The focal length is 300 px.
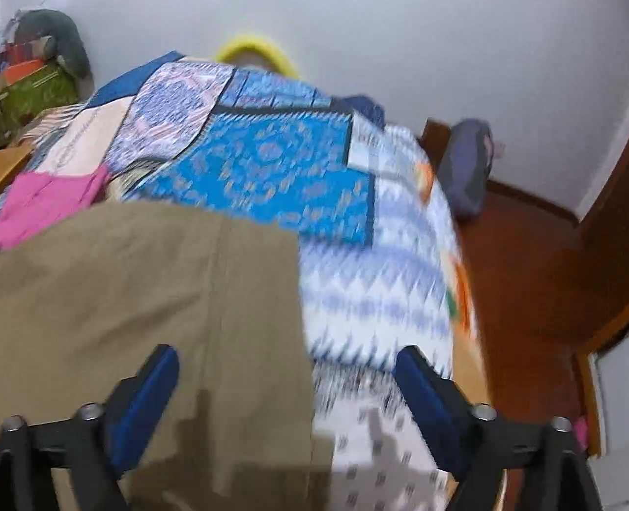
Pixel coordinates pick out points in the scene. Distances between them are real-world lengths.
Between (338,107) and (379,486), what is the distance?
516 millimetres

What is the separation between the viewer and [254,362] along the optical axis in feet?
0.551

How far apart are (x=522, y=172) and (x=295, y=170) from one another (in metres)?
1.661

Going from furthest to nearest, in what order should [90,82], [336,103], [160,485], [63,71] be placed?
[90,82] > [63,71] > [336,103] > [160,485]

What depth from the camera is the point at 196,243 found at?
0.222m

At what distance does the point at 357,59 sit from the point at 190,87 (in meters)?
0.924

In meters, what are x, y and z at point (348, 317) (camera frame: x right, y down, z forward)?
(0.026, 0.047, 0.230)

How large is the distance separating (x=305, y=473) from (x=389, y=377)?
0.096 meters

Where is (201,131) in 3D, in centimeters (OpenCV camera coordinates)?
(-17.9, -20.4, 43.9)

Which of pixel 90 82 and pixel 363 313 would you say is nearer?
pixel 363 313

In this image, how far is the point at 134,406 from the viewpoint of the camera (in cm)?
6.5

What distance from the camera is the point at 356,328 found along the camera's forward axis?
0.223m

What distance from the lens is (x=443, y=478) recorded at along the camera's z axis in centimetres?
15.7

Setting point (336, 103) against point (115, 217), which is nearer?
point (115, 217)

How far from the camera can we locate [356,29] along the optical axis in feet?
3.315

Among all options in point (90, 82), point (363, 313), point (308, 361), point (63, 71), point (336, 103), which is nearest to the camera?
point (308, 361)

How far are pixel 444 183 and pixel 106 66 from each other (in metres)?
1.740

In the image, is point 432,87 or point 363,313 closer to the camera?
point 363,313

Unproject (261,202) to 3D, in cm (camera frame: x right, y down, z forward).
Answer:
(-5.5, -5.6, 31.2)

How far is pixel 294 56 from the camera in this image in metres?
1.123

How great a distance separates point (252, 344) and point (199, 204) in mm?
171

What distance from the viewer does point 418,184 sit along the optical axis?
1.406ft

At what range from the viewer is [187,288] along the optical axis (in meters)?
0.192
